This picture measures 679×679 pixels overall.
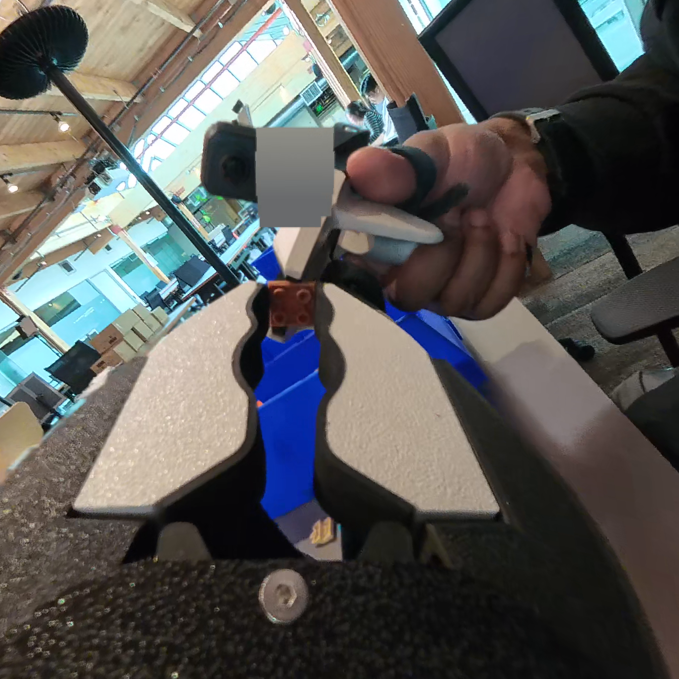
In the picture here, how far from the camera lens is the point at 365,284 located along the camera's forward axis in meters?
0.198

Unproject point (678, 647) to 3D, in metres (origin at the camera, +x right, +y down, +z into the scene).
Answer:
(0.118, 0.109, 0.164)

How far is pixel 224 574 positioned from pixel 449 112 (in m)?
1.765

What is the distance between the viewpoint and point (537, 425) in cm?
26.8

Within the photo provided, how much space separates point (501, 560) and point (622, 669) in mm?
15

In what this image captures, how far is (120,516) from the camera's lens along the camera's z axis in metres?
0.059

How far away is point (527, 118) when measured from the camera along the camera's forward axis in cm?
25.2

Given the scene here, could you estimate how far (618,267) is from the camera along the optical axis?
1.526 metres

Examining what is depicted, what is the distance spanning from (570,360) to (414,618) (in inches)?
11.06

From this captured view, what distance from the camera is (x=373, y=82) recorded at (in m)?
4.096

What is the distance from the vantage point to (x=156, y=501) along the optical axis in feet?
0.200

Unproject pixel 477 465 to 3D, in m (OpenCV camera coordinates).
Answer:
(0.023, 0.021, 0.074)

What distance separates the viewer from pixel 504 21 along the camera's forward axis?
0.689m

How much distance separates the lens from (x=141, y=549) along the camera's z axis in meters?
0.058

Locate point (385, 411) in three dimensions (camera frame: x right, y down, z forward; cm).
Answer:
(0.8, 1.4, 8.2)

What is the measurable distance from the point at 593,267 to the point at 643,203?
59.87 inches
